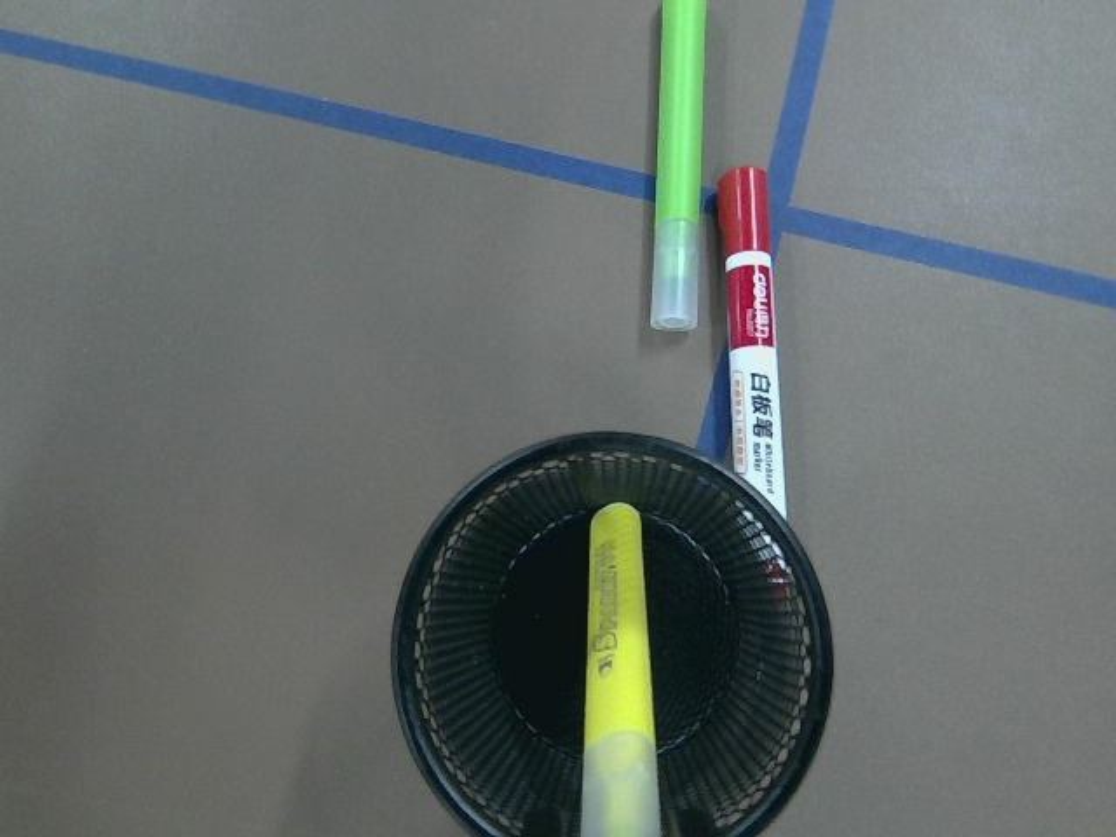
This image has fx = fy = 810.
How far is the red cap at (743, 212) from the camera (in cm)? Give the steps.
Actual size ≈ 2.9 cm
Edges: (739, 168), (747, 250)
Size in pixels = √((747 − 739)² + (250 − 168)²) = 82 px
Depth = focal length × actual size ÷ size in pixels = 810 × 2.9 ÷ 82 = 28.6 cm
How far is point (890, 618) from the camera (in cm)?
25.5
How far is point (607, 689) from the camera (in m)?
0.17
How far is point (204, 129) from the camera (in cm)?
30.8
